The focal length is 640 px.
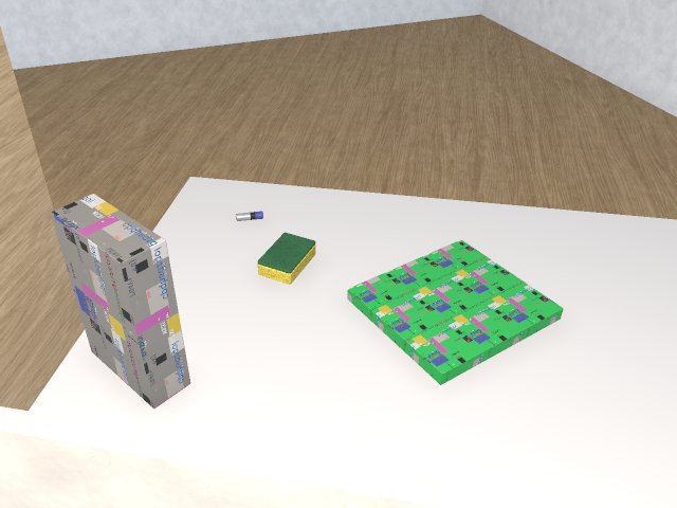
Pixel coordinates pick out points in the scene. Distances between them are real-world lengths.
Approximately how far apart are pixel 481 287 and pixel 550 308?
4.04 inches

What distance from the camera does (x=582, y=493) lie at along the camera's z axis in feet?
2.426

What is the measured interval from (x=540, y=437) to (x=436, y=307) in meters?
0.237

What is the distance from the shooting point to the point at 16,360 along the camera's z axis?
135.1 cm

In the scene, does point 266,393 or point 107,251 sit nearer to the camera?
point 107,251

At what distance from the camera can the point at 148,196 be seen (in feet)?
8.111

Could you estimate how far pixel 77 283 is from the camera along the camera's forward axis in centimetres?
80.2

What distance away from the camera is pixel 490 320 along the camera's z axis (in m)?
0.937

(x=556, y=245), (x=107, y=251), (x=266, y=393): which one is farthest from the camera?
(x=556, y=245)

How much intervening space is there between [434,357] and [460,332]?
65 mm

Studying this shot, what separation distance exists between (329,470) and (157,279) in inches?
14.99

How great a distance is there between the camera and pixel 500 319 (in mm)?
940

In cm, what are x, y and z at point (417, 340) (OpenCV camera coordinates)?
(11.0, 12.0, 90.0)

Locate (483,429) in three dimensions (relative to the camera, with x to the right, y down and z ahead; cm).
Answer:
(18.1, 21.8, 80.8)

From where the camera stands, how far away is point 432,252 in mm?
1069

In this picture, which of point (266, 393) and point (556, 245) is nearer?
point (266, 393)

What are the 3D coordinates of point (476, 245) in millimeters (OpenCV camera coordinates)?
(240, -16, 1128)

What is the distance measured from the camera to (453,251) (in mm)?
1072

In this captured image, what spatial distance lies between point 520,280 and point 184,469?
0.706 metres

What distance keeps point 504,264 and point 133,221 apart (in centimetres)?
62.4

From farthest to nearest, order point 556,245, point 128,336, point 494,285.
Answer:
point 556,245 > point 494,285 > point 128,336

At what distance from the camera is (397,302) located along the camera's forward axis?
0.965 meters
